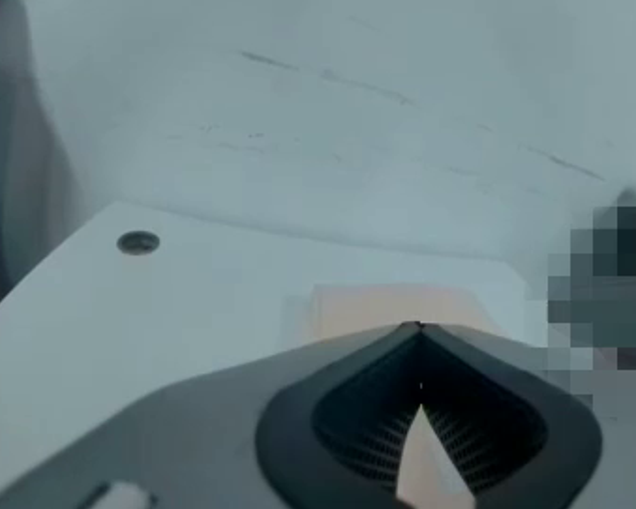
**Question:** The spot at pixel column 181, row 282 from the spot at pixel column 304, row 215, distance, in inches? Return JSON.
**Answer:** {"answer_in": 10.4}

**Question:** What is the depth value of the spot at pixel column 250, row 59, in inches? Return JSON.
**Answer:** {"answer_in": 17.2}

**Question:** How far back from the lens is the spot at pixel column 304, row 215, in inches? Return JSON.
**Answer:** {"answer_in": 23.2}

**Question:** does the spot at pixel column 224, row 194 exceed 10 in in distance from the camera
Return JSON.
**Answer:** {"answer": true}

